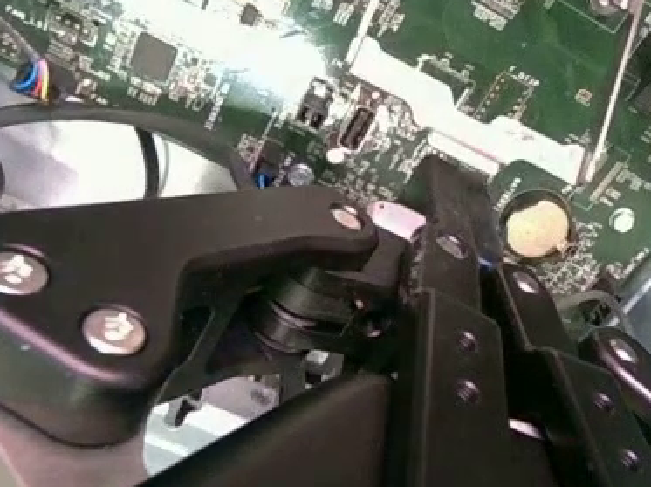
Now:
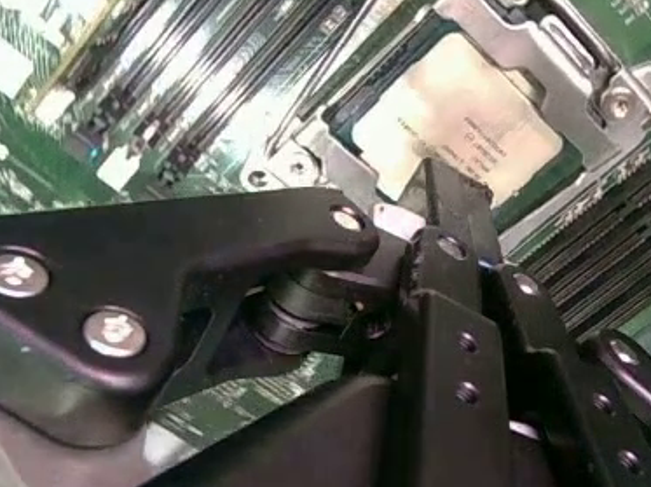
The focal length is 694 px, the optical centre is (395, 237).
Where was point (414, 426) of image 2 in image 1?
on the gripper
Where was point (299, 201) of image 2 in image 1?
on the gripper
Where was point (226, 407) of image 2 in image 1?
hidden
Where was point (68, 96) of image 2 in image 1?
out of view
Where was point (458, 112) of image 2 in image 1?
out of view
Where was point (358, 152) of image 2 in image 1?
out of view
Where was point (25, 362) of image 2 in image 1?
on the gripper
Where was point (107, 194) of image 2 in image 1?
out of view
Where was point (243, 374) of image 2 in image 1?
on the gripper
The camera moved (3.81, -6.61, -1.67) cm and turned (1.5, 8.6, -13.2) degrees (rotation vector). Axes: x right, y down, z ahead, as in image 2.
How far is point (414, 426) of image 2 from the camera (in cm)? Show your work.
Same point in image 1: it moves with the camera, so can't triangulate
Estimated depth ≈ 7.5 cm
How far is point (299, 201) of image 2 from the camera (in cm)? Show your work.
Same point in image 1: it moves with the camera, so can't triangulate
Estimated depth ≈ 11.5 cm
